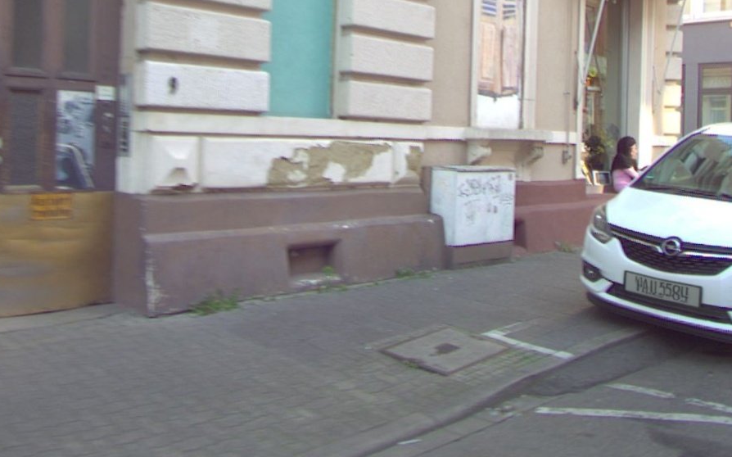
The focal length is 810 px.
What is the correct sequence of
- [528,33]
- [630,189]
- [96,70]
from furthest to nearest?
[528,33] > [630,189] > [96,70]

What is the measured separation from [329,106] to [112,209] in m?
2.46

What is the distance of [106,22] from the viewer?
588cm

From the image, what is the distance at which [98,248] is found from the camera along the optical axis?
19.8 feet

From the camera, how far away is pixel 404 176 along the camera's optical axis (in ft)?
27.1

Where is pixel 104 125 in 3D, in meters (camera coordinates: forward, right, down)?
(5.96, -1.98, -0.74)

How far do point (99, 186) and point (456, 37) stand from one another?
4600 millimetres

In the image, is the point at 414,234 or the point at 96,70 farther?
the point at 414,234

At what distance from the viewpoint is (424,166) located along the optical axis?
344 inches

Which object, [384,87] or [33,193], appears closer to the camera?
[33,193]

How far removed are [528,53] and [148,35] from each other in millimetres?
5688

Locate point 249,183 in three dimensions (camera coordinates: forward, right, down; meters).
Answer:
(6.70, -0.97, -0.36)

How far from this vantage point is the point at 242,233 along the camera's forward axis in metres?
6.56

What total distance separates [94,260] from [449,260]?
3.88 metres

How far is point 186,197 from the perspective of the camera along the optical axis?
6.19m

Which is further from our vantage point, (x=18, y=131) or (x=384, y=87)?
(x=384, y=87)

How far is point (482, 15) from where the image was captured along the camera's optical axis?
9.47 metres

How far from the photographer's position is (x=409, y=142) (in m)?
8.23

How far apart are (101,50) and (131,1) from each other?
427mm

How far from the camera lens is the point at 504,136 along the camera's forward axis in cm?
985

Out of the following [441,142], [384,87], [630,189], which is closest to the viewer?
[630,189]

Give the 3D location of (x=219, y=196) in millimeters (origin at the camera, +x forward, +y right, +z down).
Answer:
(6436, -1168, -247)

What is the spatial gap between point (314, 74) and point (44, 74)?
2.69 meters
